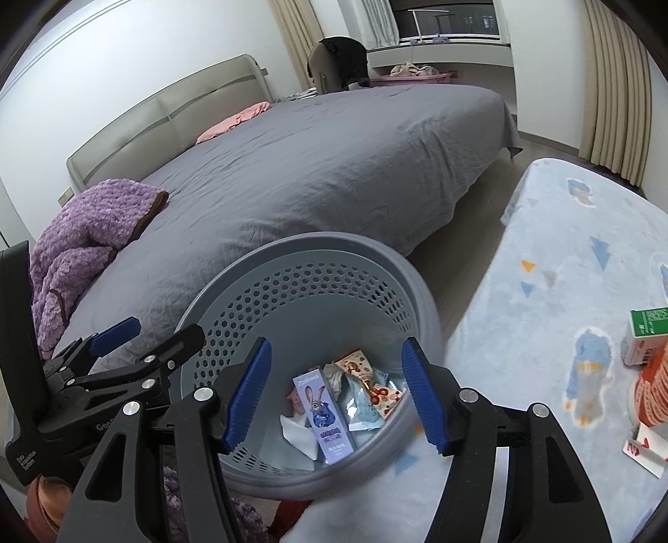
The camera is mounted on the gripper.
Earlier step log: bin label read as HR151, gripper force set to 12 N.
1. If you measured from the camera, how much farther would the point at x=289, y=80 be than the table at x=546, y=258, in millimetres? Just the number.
2056
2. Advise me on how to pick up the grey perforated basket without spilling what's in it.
Grip it firmly by the rim and bring it upright before lifting, so the items inside don't fall out.
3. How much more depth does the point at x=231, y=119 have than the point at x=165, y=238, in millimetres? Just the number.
1312
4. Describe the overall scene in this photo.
A bedroom holds a bed with grey bedding, a purple fluffy item lying on its edge, and beige curtains near a window. In the foreground, black gripper jaws with blue pads are in front of a grey perforated basket with small packages inside. To the right is a surface covered with a pale blue patterned cloth, with a few items at its edge.
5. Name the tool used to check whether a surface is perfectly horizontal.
A spirit level
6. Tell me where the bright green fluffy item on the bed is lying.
The fluffy item is purple, not green, and it lies on the left edge of the bed near the headboard.
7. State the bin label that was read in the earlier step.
HR151
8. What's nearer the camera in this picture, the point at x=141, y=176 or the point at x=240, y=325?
point at x=240, y=325
